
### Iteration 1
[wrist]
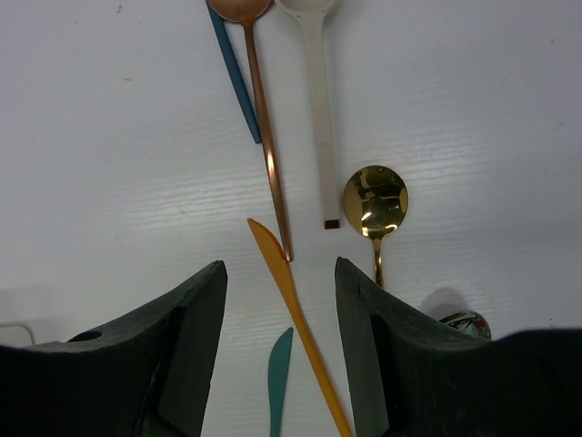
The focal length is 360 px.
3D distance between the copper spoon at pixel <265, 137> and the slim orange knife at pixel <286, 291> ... 10.6 centimetres
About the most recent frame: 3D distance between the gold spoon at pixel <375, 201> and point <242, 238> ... 9.5 centimetres

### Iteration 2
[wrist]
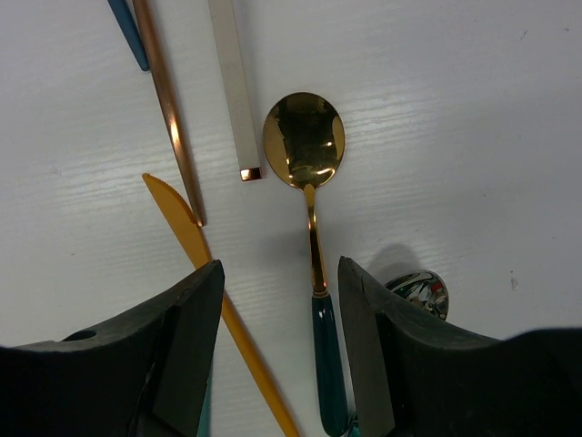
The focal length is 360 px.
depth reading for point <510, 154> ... 18.1 centimetres
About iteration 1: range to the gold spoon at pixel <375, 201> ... 21.7 centimetres

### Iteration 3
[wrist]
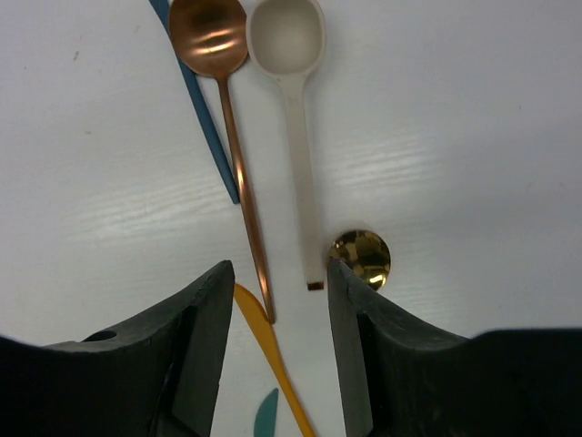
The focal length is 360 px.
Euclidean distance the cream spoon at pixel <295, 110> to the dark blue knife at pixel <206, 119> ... 6.0 centimetres
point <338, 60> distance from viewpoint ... 22.4 centimetres

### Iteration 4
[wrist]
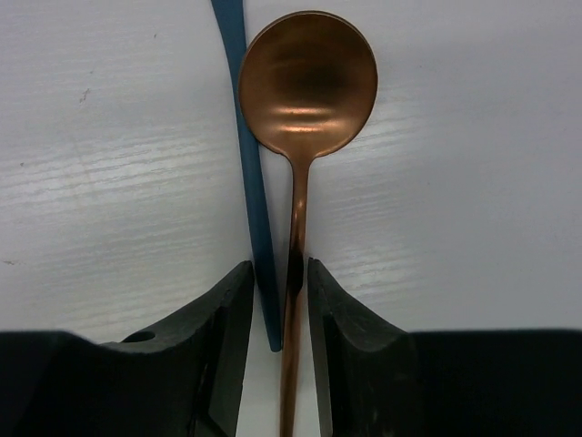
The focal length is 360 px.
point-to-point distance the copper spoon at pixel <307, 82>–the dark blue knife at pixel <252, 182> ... 4.3 centimetres
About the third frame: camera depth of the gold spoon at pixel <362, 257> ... 21.6 centimetres
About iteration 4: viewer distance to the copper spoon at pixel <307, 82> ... 12.9 centimetres

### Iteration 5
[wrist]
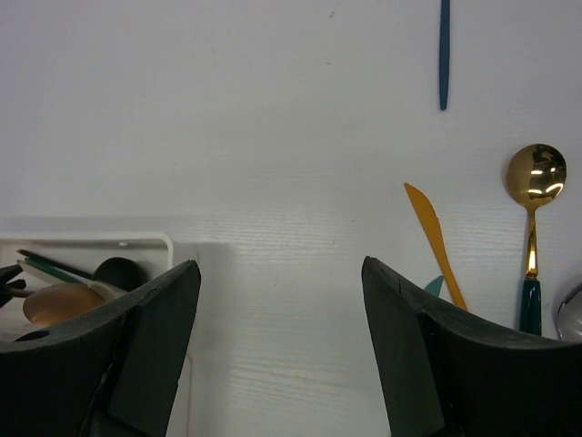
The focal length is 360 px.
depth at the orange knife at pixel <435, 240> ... 28.9 centimetres

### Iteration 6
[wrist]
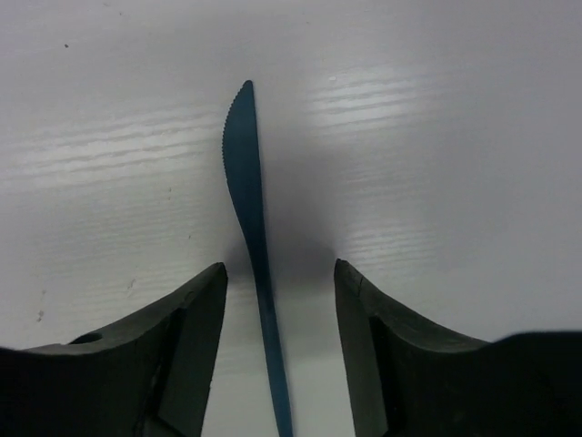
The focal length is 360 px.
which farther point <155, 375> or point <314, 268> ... point <314, 268>
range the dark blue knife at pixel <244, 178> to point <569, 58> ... 13.2 centimetres
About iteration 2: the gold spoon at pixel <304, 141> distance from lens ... 17.2 centimetres
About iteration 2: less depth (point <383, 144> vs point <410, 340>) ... point <410, 340>
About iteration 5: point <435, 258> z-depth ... 28.7 centimetres
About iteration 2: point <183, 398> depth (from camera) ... 9.4 centimetres
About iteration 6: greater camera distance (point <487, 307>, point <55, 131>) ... point <487, 307>
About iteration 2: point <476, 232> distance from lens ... 18.8 centimetres
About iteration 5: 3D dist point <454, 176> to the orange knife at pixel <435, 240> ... 5.5 centimetres
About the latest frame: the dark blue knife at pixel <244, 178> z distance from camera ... 14.3 centimetres
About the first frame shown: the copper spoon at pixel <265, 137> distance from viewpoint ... 24.0 centimetres
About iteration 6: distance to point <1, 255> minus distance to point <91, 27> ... 2.5 centimetres
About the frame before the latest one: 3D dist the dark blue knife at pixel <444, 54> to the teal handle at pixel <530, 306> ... 21.5 centimetres
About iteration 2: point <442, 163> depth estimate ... 18.3 centimetres
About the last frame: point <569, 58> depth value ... 13.5 centimetres
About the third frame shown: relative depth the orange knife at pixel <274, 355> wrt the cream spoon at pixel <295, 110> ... 3.3 centimetres
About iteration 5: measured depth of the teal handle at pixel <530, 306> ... 26.0 centimetres
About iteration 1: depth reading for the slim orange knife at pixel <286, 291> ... 24.8 centimetres
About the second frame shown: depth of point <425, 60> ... 17.5 centimetres
